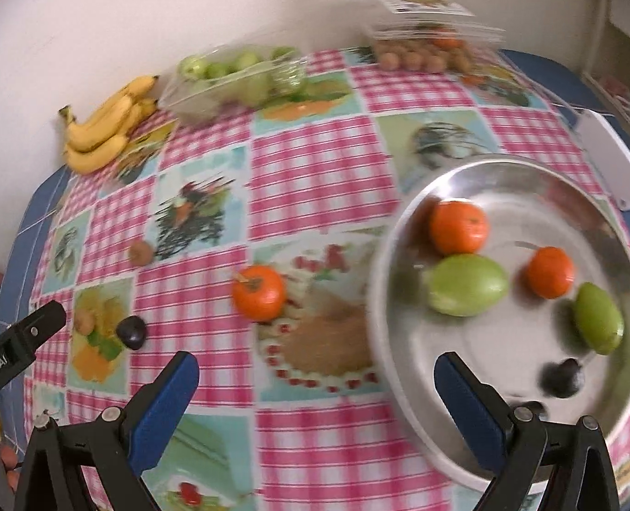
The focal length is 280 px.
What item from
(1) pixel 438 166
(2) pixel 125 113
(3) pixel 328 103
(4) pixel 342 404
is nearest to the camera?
(4) pixel 342 404

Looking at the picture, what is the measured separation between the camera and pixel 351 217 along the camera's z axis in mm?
210

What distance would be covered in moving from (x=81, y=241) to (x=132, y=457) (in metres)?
0.36

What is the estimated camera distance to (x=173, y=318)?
205 millimetres

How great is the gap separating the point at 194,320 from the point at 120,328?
0.07 m

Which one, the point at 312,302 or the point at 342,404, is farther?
the point at 312,302

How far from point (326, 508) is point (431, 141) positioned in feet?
0.98

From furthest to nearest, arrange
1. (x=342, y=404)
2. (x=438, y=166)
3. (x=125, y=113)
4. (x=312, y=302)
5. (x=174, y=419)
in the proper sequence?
(x=125, y=113) > (x=438, y=166) > (x=312, y=302) > (x=342, y=404) > (x=174, y=419)

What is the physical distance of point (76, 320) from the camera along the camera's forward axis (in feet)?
0.66

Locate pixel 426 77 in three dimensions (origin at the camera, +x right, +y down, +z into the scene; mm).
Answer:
(134, -219, 274)

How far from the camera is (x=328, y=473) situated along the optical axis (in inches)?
5.35

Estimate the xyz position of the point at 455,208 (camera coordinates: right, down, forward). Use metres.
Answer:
(0.087, -0.030, 0.158)

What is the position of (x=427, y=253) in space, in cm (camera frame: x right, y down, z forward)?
(7.6, -0.2, 18.0)

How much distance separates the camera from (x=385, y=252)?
0.519 feet

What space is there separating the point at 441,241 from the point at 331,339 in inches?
3.71

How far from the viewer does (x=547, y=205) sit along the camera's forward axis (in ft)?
0.56

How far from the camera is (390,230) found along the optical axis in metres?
0.16

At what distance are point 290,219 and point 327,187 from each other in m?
0.04

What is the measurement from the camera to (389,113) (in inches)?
9.82

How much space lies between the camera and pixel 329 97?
0.28m

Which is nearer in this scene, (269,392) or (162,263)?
(269,392)

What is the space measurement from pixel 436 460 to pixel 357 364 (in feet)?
0.26

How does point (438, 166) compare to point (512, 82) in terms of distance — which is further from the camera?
point (512, 82)
